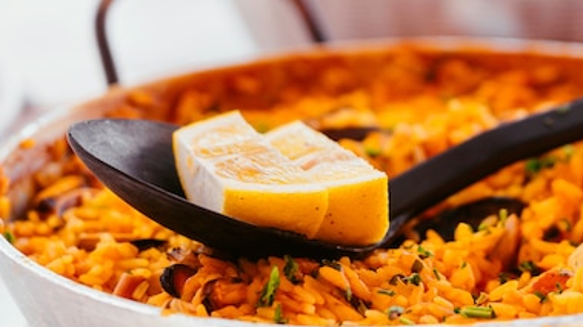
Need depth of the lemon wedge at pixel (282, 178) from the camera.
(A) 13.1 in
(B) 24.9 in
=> B
